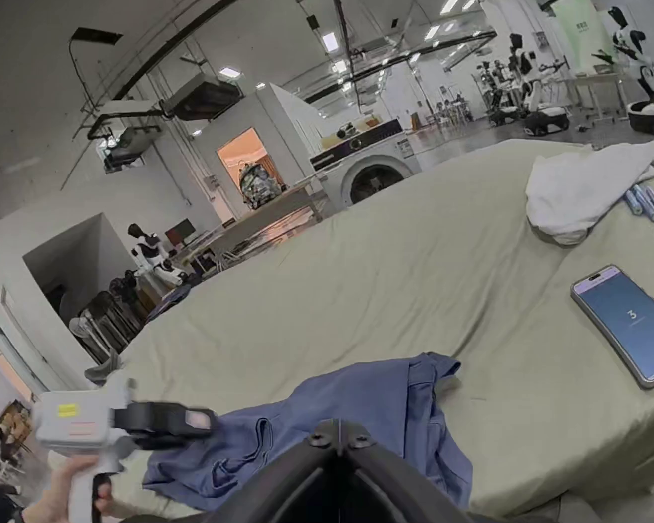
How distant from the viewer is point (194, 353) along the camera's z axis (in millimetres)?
636

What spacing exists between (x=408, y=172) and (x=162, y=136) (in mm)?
6481

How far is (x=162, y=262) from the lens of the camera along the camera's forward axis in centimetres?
390.1

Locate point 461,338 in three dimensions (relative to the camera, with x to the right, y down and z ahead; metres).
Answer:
(0.150, 0.083, 0.284)

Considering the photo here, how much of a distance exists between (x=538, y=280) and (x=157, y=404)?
0.48 m

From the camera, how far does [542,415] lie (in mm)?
163

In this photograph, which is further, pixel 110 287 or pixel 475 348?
pixel 110 287

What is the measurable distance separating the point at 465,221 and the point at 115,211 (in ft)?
20.33

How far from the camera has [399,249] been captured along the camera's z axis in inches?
22.40

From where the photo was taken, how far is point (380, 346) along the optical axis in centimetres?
34.9

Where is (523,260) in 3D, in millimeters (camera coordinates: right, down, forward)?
(274, -10, 335)

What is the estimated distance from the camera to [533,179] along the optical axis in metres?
0.51

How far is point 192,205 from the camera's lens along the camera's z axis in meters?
6.34

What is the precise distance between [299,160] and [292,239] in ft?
19.06

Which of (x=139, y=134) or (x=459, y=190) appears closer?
(x=459, y=190)

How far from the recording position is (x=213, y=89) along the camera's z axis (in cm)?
491.5

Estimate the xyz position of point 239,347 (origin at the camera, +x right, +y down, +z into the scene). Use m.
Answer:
(-0.183, 0.174, 0.548)

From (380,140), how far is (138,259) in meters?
3.77

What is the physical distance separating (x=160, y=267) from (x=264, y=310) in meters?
3.99

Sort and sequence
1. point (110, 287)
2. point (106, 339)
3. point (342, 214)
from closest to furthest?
1. point (342, 214)
2. point (106, 339)
3. point (110, 287)

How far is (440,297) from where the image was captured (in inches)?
14.50

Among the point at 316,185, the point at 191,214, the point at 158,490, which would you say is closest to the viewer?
the point at 158,490

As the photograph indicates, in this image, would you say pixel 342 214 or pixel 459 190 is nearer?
pixel 459 190
